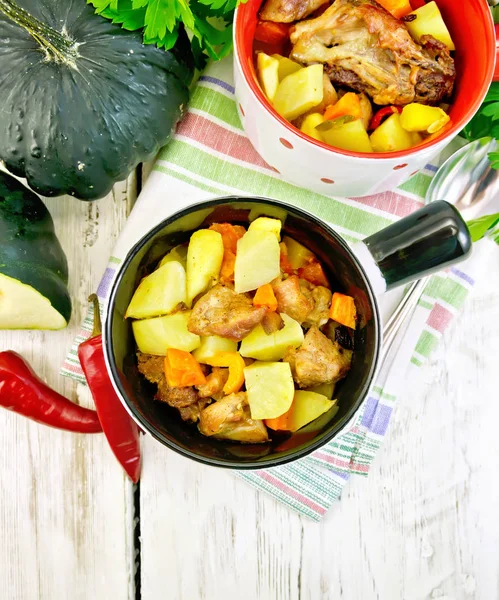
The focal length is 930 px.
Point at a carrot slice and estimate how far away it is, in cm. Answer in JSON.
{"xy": [182, 369], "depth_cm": 46.0}
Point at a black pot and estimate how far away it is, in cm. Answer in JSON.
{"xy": [344, 272], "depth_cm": 46.7}
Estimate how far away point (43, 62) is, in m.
0.477
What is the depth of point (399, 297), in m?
0.515
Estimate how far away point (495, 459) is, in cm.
54.9
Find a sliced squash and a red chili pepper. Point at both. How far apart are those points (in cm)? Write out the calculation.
Sliced squash: at (165, 334), depth: about 46.2 cm
Red chili pepper: at (110, 400), depth: about 52.2 cm
Difference in the image plane: about 5.3 cm
Depth difference = 52.2 - 46.2 = 6.0 cm
Total distance = sqrt(difference in the image plane^2 + depth difference^2) = sqrt(5.3^2 + 6.0^2) = 8.0 cm
